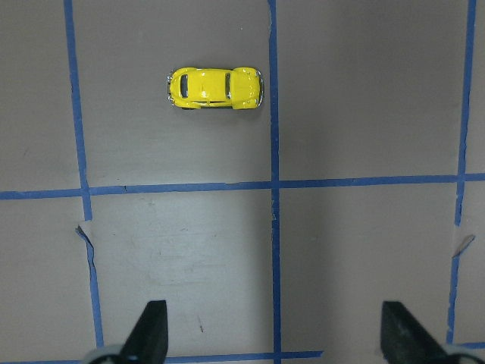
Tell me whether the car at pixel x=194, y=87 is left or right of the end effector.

Left

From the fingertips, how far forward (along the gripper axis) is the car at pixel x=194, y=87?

~253 mm

